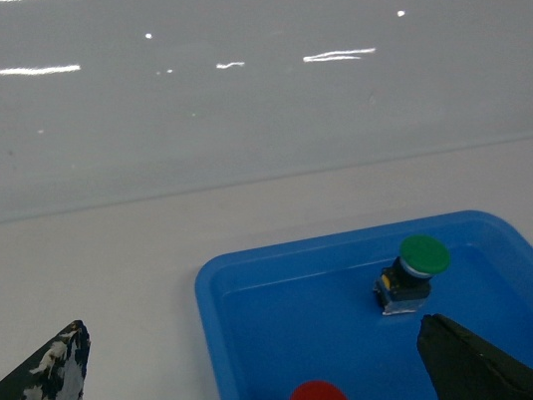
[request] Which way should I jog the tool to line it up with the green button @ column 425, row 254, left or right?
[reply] right
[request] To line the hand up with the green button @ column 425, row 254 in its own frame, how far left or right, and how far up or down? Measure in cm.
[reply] right by 15.0 cm / down by 9.8 cm
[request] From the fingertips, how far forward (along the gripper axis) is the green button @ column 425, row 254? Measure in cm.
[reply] 19.4 cm
